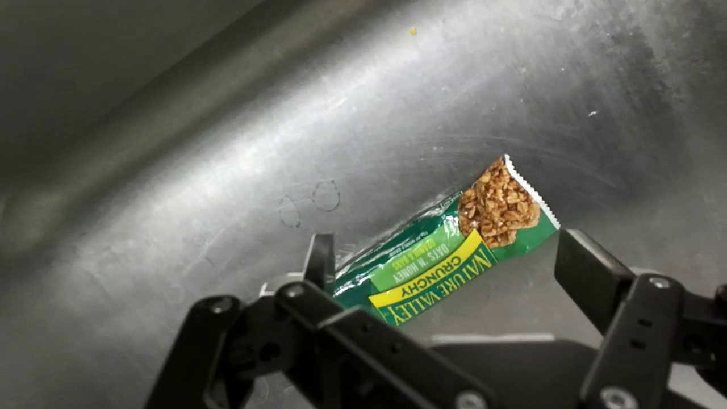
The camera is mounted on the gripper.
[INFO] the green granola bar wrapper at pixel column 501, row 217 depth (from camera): 218 mm.
